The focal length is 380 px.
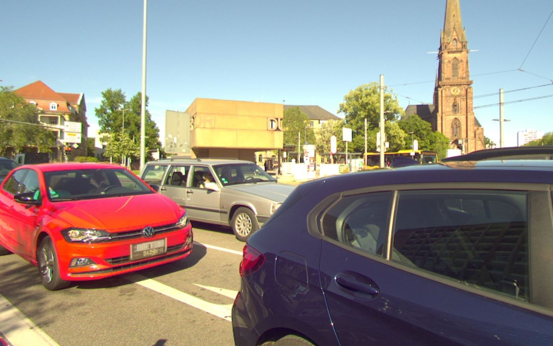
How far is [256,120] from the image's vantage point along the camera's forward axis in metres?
39.8

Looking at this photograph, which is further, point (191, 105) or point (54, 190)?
point (191, 105)

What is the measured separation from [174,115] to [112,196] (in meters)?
10.2

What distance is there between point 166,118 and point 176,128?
22.9 inches

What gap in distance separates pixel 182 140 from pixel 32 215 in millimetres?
10599

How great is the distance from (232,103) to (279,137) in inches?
238

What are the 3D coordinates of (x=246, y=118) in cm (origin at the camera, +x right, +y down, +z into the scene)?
(-300, -546, 3949)

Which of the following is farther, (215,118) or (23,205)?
(215,118)

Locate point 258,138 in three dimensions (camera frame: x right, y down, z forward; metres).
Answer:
(-1.79, -3.57, 39.90)

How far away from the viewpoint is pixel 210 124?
3823 centimetres

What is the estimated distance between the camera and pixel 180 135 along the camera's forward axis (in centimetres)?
1522

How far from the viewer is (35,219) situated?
193 inches

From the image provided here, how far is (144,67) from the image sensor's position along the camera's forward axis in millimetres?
16487

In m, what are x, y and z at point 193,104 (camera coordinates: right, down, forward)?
(-8.40, -6.83, 39.38)

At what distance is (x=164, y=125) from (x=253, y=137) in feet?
82.9

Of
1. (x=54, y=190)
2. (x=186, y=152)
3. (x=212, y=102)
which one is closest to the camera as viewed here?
(x=54, y=190)

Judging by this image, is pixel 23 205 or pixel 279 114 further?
pixel 279 114

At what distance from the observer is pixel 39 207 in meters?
4.89

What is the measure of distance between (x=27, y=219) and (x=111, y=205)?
984 millimetres

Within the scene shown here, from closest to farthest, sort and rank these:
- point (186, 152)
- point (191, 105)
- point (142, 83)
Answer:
point (186, 152), point (142, 83), point (191, 105)

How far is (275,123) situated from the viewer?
133 ft

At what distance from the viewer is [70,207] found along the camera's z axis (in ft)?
15.3

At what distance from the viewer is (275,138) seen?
40480 millimetres
